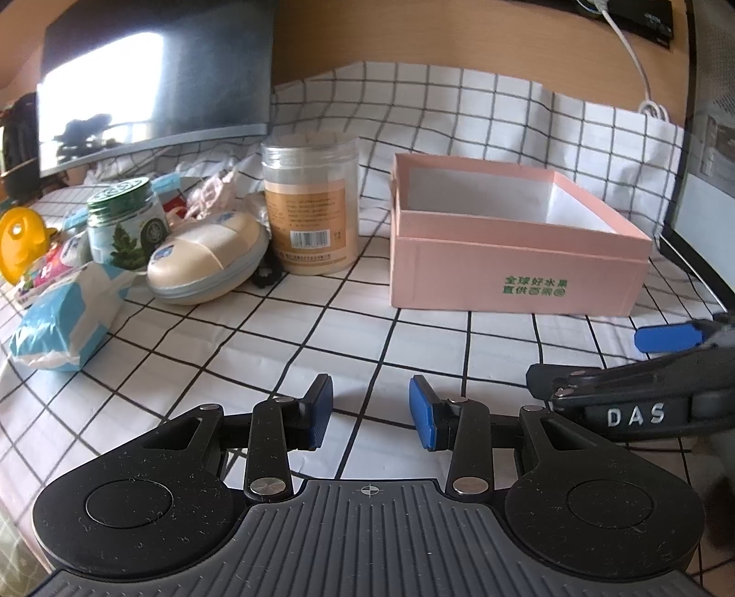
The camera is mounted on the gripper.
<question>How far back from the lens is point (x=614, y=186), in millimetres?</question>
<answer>about 347mm</answer>
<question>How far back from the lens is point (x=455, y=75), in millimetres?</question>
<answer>about 370mm</answer>
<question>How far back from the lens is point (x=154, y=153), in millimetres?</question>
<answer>about 459mm</answer>
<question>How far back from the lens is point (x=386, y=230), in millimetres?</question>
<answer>about 321mm</answer>
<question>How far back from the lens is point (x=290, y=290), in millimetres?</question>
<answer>about 238mm</answer>
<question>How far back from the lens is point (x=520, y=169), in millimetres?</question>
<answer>about 336mm</answer>
